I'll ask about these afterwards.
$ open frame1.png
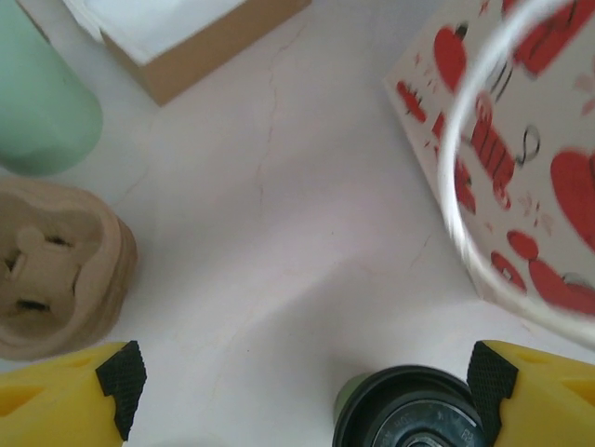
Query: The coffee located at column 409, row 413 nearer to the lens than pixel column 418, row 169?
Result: yes
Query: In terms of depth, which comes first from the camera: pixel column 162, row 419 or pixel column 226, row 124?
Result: pixel column 162, row 419
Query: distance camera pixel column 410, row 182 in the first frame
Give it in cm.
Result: 34 cm
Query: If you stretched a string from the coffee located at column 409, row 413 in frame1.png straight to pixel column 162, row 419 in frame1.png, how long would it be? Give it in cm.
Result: 20 cm
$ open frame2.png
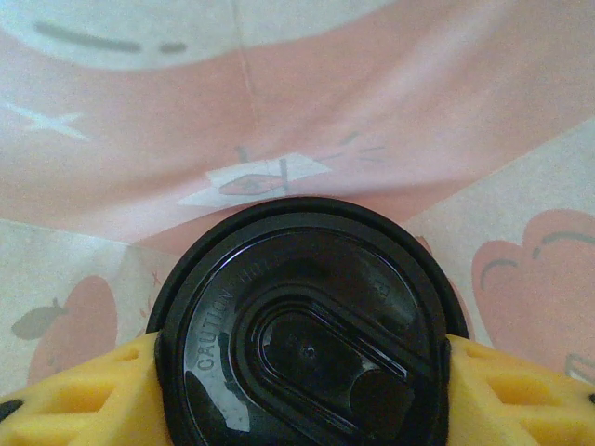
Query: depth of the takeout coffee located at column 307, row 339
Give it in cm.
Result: 9 cm
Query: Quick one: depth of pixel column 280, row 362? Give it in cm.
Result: 9 cm
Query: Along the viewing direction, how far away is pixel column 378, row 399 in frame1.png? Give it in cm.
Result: 18 cm
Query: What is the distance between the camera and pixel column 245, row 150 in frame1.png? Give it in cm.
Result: 35 cm
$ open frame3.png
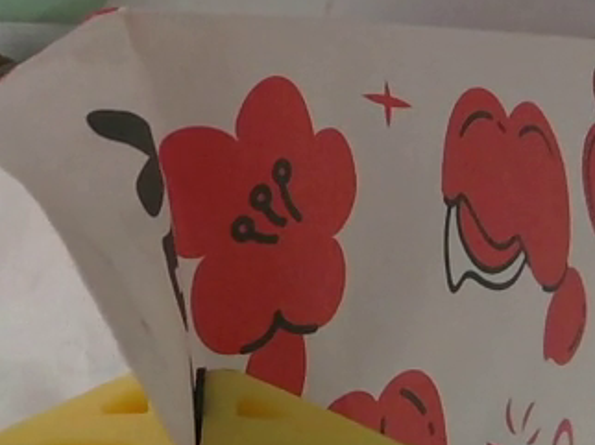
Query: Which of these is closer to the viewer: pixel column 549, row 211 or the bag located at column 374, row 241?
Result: the bag located at column 374, row 241
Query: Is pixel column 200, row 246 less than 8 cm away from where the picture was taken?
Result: no
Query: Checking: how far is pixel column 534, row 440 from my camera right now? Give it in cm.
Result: 19 cm
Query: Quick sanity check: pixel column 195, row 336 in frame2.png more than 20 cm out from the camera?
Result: no
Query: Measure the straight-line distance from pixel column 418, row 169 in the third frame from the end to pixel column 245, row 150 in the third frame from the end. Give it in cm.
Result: 17 cm
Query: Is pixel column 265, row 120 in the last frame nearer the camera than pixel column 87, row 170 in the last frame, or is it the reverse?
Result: pixel column 87, row 170 in the last frame
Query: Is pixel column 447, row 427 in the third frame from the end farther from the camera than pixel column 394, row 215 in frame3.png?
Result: yes
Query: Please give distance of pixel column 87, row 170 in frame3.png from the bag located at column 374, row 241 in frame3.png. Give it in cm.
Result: 7 cm
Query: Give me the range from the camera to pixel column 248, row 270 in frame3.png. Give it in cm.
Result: 11 cm
